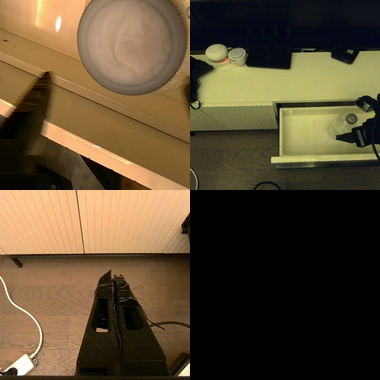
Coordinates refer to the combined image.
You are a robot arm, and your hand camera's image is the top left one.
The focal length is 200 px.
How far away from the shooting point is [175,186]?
0.497 feet

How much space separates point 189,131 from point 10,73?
0.201 m

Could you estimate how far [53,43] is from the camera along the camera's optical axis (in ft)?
0.911

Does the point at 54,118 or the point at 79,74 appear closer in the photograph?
the point at 54,118

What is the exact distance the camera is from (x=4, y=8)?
0.285 meters

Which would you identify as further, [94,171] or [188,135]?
[94,171]

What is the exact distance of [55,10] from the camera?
25.7 centimetres

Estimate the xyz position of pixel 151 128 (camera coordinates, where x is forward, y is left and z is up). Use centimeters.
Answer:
(19.8, -5.7, -3.3)

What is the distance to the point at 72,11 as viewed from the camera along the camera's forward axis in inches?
9.80

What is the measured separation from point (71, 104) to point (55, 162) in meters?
0.269

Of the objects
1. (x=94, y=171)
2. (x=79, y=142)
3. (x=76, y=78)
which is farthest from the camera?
(x=94, y=171)

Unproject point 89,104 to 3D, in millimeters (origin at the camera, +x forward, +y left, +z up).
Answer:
(208, 5, -10)

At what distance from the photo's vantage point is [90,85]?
0.741ft

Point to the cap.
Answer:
(132, 39)

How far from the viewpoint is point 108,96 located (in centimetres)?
21.4

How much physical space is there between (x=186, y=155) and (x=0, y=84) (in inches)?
7.53

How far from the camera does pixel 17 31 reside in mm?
292

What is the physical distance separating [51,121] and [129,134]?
71mm
